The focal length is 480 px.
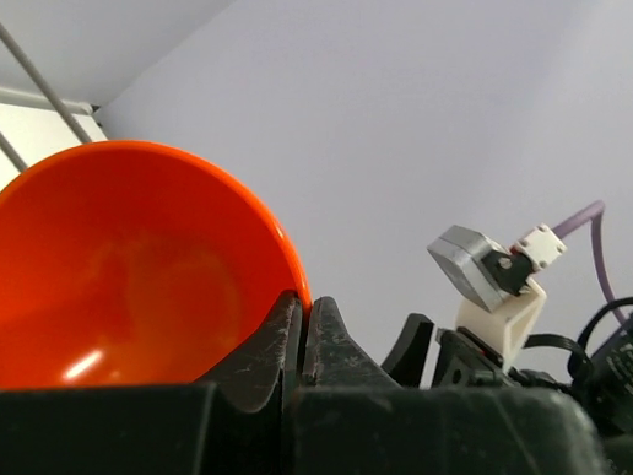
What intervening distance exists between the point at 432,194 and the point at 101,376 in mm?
656

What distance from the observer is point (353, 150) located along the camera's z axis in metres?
0.777

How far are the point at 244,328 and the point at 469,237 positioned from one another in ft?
0.462

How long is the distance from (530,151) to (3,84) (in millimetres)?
732

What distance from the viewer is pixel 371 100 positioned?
2.498 ft

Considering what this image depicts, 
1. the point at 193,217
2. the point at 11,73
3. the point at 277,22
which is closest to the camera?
the point at 193,217

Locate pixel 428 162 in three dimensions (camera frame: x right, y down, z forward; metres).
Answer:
(0.177, -0.118, 0.756)

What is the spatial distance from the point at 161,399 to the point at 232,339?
0.140m

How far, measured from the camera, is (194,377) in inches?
6.80

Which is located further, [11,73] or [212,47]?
[212,47]

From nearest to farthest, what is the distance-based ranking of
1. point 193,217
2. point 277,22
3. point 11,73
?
point 193,217
point 11,73
point 277,22

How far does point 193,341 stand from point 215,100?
69.2 cm

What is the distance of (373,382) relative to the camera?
3.17 inches

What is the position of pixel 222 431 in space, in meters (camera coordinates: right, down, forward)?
(-0.008, 0.017, 0.043)

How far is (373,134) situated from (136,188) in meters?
0.646

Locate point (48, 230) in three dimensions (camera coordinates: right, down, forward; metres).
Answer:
(-0.088, -0.002, 0.159)

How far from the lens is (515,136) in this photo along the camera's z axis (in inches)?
28.56

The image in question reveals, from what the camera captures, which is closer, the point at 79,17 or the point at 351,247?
the point at 79,17

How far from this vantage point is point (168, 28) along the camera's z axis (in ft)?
2.428

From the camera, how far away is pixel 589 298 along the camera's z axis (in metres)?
0.693

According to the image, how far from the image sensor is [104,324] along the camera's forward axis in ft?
0.569

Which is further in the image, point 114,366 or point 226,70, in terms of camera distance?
point 226,70

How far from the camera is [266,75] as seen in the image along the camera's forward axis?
0.784 metres
